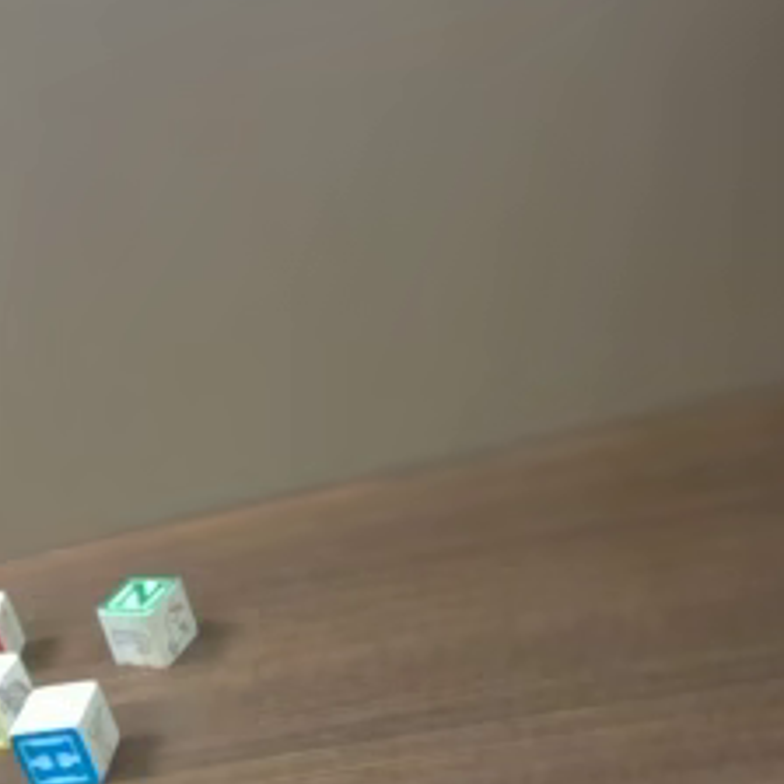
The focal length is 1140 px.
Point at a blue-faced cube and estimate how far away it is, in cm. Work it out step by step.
Position in the image: (68, 733)
Edge pixels: (12, 736), (117, 736)
Span in the image = 117 - 12 = 105 px
Real span: about 4.1 cm
Depth = focal length * real span / span in the image = 1140 * 4.1 / 105 = 44.5 cm
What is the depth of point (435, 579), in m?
0.52
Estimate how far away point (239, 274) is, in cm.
58.3
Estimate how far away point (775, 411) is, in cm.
57.3
